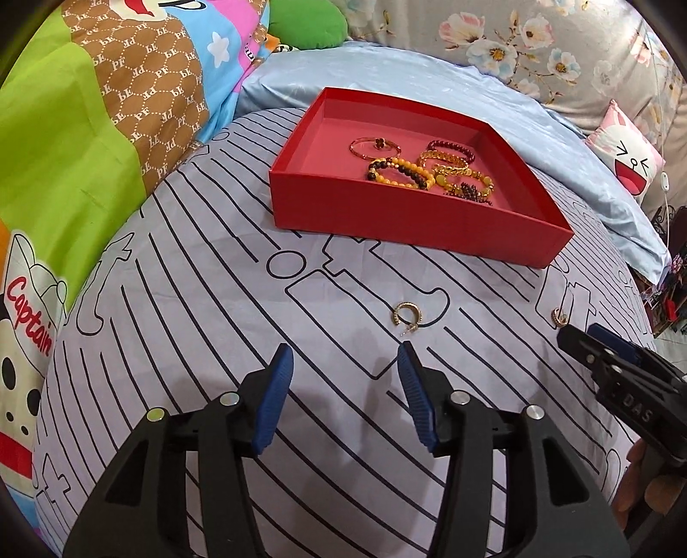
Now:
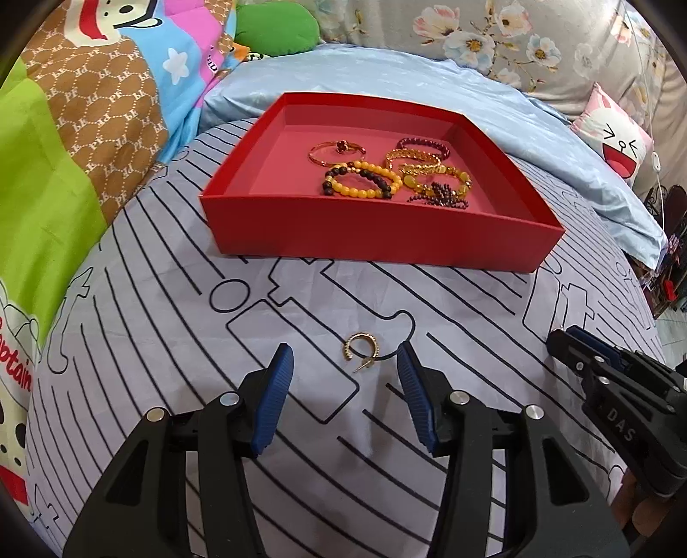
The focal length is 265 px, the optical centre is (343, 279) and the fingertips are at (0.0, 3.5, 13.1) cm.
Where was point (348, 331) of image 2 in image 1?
[396, 301]
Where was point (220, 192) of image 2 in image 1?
[284, 169]
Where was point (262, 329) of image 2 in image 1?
[320, 295]
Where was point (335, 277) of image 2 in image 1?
[382, 255]
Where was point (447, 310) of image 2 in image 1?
[475, 291]
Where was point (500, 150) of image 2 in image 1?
[519, 158]
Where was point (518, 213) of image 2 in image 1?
[533, 216]
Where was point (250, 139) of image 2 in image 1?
[303, 127]
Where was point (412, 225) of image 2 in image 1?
[447, 217]
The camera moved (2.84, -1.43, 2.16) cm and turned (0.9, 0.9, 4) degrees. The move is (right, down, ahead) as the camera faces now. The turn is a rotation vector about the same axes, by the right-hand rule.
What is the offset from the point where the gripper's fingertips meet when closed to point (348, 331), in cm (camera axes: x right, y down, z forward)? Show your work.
Match in image 1: (396, 301)
Lens distortion: small
Corrected for the turn = (396, 301) rotated by (-0.9, -0.9, -4) degrees = (393, 302)
Parallax in x = 393 − 348 = 45 px
Pixels from centre = 393 − 343 = 50 px
Depth = (focal length × move right − pixels from centre × move ahead) ÷ parallax = (265 × 2.84 − 50 × 2.16) ÷ 45 = (752.6 − 108) ÷ 45 = 644.6 ÷ 45 = 14.3 cm
Right of the camera = (x − centre x) × depth ÷ focal length = (348 − 343) × 14.3 ÷ 265 = 0.3 cm
Down from the camera = (y − centre y) × depth ÷ focal length = (331 − 279) × 14.3 ÷ 265 = 2.8 cm
Offset = (right, down, depth) − fingertips = (0.3, 2.8, 14.3) − (0.0, 3.5, 13.1) = (0.3, -0.7, 1.2) cm
Between the fingers? maybe
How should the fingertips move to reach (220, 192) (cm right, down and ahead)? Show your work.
Match in image 1: (284, 169)
Lens distortion: too large to triangulate
Depth ≈ 15.4 cm
Right of the camera ≈ -8.1 cm
Down from the camera ≈ -5.7 cm
Offset = (right, down, depth) − fingertips = (-8.1, -5.7, 15.4) − (0.0, 3.5, 13.1) = (-8.1, -9.2, 2.3) cm
Between the fingers? no
